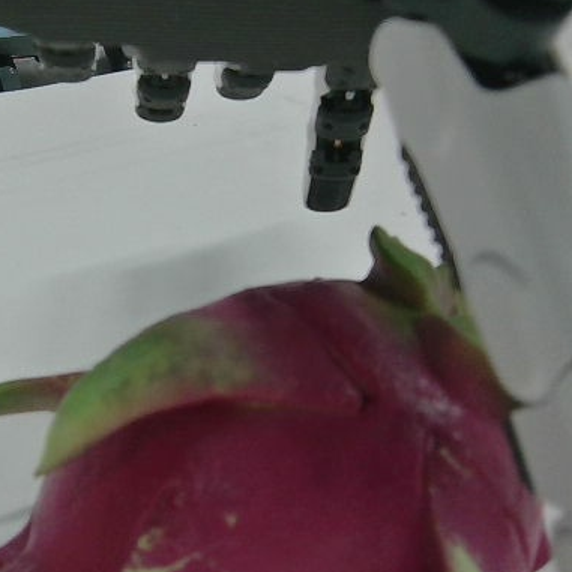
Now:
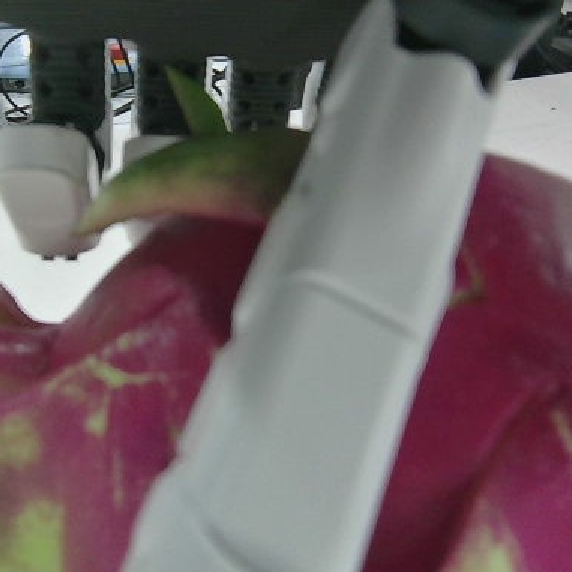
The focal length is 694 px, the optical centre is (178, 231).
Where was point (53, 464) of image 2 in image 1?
out of view
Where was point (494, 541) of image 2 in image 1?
out of view
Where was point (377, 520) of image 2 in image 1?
out of view
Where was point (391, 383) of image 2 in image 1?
out of view
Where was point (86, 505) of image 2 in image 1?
out of view
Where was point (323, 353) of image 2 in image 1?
out of view
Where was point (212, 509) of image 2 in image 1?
out of view
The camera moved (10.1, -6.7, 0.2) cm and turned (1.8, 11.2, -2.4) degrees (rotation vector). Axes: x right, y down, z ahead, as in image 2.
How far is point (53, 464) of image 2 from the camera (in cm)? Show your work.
Match in image 1: out of view, so can't triangulate
Estimated depth: about 8.8 cm
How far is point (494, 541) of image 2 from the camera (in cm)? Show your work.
Match in image 1: out of view, so can't triangulate
Estimated depth: about 7.3 cm
